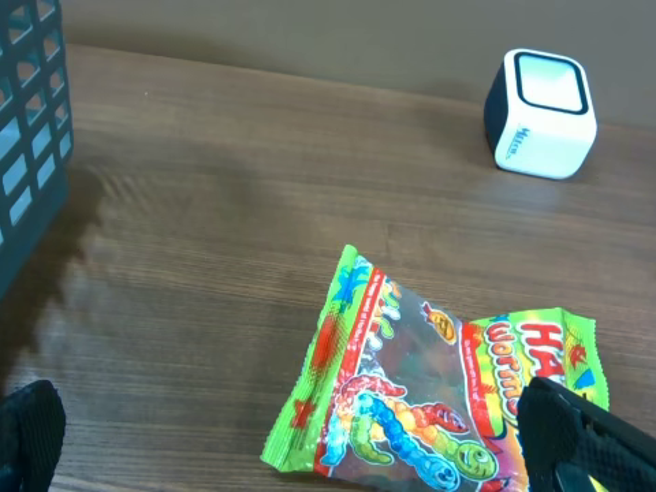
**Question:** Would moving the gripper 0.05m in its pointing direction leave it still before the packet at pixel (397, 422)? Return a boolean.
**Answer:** True

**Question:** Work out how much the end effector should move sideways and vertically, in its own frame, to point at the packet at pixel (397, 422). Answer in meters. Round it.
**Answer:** Right 0.05m, down 0.09m.

